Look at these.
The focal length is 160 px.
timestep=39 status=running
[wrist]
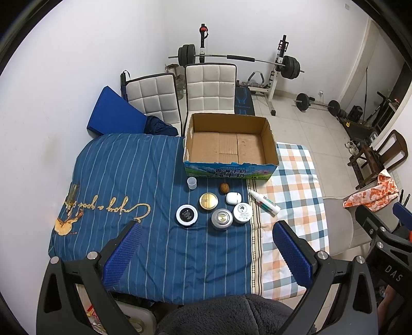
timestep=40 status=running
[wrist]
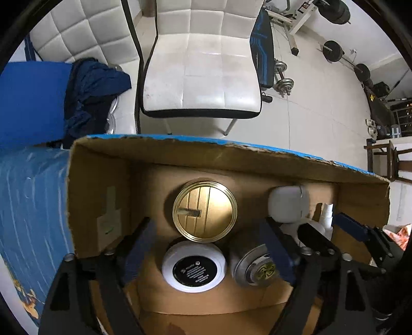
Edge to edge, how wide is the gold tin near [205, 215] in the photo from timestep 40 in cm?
Looks like 6.1 cm.

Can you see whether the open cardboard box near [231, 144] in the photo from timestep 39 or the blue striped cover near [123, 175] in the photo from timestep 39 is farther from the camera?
The open cardboard box is farther.

